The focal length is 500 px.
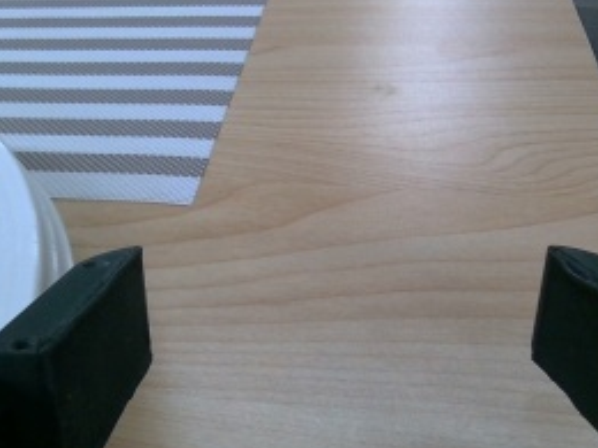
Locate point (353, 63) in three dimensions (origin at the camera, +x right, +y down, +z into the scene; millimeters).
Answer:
(26, -78, 245)

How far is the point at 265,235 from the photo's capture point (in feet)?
0.595

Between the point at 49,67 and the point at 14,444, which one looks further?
the point at 49,67

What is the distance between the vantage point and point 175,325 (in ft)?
0.526

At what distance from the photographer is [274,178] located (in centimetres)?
20.0

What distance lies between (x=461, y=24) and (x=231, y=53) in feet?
0.391

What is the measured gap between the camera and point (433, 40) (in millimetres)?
253

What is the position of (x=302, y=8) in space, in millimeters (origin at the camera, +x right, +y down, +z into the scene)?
(2, -120, 281)

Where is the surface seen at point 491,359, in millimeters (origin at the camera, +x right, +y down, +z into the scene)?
(57, 40, 146)

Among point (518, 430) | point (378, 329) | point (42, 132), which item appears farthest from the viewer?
point (42, 132)

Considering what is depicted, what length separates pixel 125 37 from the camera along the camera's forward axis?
0.898 ft

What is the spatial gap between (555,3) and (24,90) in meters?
0.277

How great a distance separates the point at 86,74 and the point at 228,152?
10.0cm

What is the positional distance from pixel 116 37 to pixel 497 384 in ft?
0.829

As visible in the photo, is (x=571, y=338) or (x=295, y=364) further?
(x=295, y=364)

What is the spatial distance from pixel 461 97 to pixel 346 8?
0.312 feet

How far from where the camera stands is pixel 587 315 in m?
0.078

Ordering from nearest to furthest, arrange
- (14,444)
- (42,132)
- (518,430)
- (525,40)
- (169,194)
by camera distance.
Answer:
(14,444), (518,430), (169,194), (42,132), (525,40)

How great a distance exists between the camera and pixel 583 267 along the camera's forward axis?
0.082 meters

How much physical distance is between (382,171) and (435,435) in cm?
10.2

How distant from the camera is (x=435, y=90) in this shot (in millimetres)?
228

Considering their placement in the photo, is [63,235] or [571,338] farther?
[63,235]

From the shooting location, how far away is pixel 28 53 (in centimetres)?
27.1
